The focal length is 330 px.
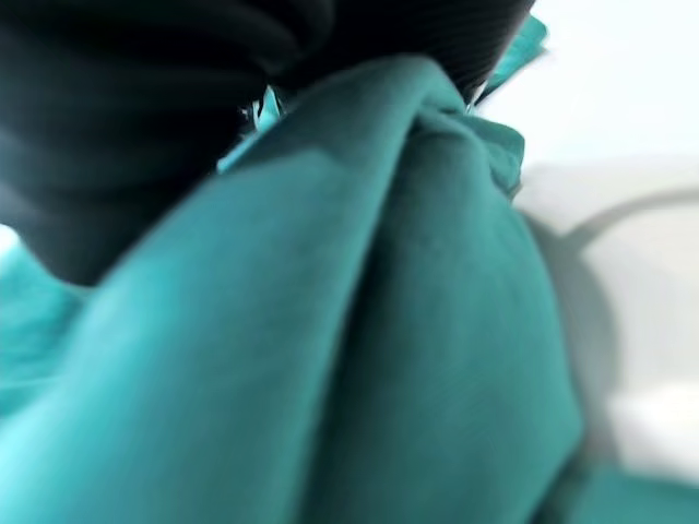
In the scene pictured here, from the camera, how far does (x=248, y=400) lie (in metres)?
0.05

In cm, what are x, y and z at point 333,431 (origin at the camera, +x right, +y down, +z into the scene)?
(-0.1, 2.6, 5.6)

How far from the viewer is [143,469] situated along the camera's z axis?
1.57 inches

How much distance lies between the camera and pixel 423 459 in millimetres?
56

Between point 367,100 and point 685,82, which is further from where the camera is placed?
point 685,82

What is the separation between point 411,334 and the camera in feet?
0.20

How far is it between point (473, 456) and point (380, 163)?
0.191 feet

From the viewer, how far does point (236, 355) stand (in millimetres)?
47

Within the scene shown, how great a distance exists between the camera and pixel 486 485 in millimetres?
62

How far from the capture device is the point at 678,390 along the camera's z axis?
105 millimetres

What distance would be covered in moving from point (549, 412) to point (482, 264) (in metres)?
0.04

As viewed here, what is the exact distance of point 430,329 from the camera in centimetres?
6.2

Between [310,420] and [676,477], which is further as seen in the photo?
[676,477]

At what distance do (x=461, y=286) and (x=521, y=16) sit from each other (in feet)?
0.17

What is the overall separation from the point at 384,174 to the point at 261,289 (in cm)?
3.3

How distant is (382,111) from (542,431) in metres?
0.08

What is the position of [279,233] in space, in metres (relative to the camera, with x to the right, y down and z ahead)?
(-0.010, -0.007, 0.055)

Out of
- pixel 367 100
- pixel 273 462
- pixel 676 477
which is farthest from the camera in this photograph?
pixel 676 477

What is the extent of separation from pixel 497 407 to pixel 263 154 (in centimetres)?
6.7

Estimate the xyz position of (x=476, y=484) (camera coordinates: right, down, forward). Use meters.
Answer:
(0.025, 0.039, 0.061)

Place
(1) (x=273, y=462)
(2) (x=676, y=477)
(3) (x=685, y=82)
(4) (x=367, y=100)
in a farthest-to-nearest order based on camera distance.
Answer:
(3) (x=685, y=82)
(2) (x=676, y=477)
(4) (x=367, y=100)
(1) (x=273, y=462)

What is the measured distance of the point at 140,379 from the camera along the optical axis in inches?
1.74

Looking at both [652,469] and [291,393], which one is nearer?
[291,393]
